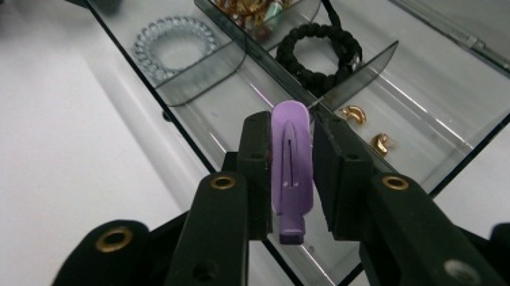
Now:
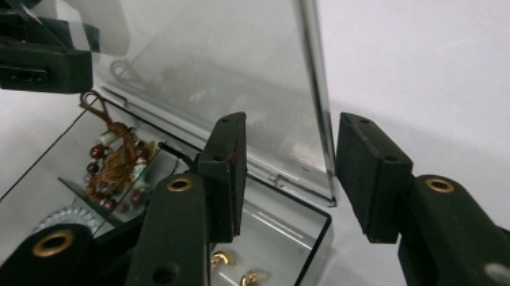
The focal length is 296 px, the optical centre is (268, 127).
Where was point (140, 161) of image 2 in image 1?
[278, 0]
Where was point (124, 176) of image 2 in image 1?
[258, 7]
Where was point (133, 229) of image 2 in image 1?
on the gripper
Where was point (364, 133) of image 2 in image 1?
on the gripper
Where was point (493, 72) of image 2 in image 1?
out of view
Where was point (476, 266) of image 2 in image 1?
on the gripper
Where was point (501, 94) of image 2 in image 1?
out of view
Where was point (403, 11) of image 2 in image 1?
out of view
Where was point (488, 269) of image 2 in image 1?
on the gripper
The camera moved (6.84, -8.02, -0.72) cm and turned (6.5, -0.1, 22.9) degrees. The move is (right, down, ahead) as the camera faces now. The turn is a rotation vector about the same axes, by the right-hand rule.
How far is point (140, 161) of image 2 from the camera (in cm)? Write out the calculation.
Match in image 1: (278, 0)
Lens distortion: small
With the camera's turn undone = (278, 0) rotated by (-6.5, 0.1, -22.9) degrees = (236, 43)
Parallax in y = 43 - 161 = -118 px
Pixels from centre = 43 - 127 = -84 px
Depth = (focal length · move down - pixels from centre · move ahead) / parallax = (296 · (-8.02) - (-84) · (-0.72)) / (-118) = (-2373.92 - 60.48) / (-118) = -2434.4 / (-118) = 20.6 cm
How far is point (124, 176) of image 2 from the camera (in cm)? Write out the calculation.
Match in image 1: (258, 7)
Lens distortion: small
With the camera's turn undone = (258, 7) rotated by (-6.5, 0.1, -22.9) degrees = (221, 56)
Parallax in y = 56 - 176 = -120 px
Pixels from centre = 56 - 127 = -71 px
Depth = (focal length · move down - pixels from centre · move ahead) / parallax = (296 · (-8.02) - (-71) · (-0.72)) / (-120) = (-2373.92 - 51.12) / (-120) = -2425.04 / (-120) = 20.2 cm
